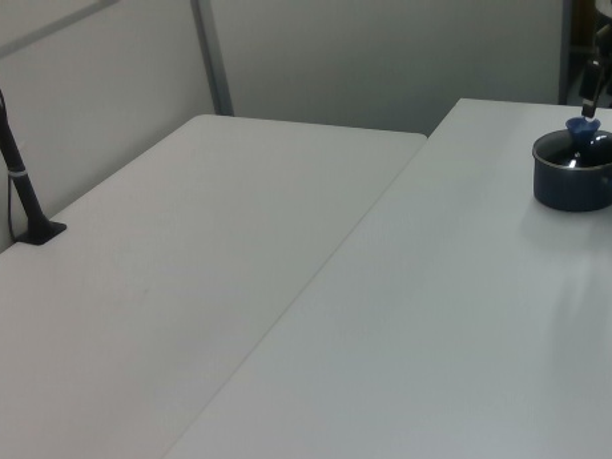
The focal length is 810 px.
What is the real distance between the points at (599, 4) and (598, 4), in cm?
0.4
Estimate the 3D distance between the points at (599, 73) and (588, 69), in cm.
1.9
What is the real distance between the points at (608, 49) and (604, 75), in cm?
4.8
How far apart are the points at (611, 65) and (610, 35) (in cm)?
5.9
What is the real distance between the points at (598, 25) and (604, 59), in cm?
5.3
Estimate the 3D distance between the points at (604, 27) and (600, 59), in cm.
5.3
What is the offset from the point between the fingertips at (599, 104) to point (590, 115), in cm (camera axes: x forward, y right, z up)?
-4.0, -2.5, -2.9
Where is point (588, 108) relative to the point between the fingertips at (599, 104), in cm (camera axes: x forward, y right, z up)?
-4.9, -2.9, -2.0
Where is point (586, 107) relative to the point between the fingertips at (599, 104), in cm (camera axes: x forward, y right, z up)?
-4.7, -3.3, -1.7
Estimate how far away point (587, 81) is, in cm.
131.0
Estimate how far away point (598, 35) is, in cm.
129.4
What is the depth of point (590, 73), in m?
1.301
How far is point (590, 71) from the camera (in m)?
1.299
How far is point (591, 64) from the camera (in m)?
1.295
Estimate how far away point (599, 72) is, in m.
1.290
